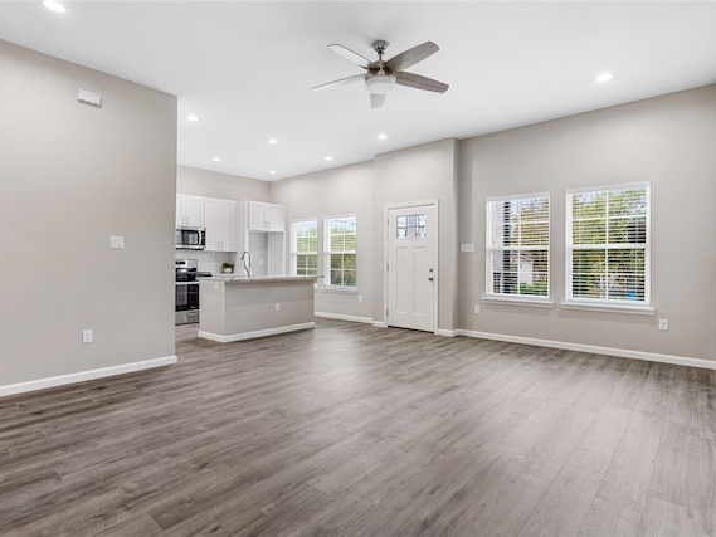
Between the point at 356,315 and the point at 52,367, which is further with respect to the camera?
the point at 356,315

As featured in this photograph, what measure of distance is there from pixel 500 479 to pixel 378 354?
285 cm

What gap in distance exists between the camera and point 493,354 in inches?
192

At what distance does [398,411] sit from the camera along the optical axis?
2977 mm

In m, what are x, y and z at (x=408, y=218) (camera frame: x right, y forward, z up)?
(0.87, 6.59, 0.87)

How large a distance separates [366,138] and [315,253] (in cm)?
314

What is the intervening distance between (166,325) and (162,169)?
5.82 feet

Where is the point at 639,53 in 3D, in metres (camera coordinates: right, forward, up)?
(2.63, 3.55, 2.01)

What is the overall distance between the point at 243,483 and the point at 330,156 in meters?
6.15

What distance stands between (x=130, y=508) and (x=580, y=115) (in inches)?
237

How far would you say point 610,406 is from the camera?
3.11 metres

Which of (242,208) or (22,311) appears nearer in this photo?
(22,311)

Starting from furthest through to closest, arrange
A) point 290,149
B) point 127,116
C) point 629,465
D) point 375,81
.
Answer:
point 290,149
point 127,116
point 375,81
point 629,465

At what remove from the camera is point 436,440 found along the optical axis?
2.49 m

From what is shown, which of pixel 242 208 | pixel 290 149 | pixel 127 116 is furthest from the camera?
pixel 242 208

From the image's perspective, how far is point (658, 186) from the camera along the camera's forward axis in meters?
4.47

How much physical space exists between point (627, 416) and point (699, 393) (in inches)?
44.0

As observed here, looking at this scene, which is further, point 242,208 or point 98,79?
point 242,208

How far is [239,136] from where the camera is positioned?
599 centimetres

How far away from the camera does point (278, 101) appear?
4674mm

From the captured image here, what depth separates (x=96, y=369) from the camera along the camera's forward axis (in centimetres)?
381

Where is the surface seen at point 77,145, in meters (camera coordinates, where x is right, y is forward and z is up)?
(-2.73, 3.70, 1.20)

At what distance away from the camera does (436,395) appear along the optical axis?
3.34 m
